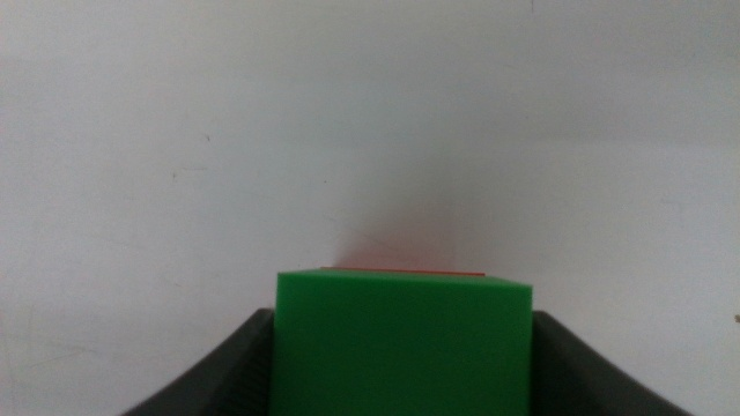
The picture puts the green cube seen at x=402, y=346 at a depth of 10.2 cm.
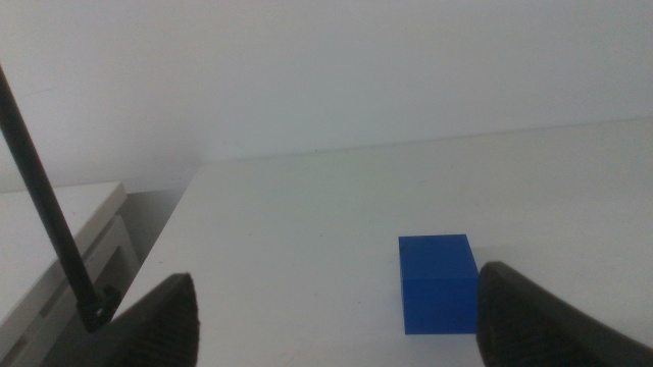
The picture puts the blue cube seen at x=439, y=283 at a depth of 30.5 cm.
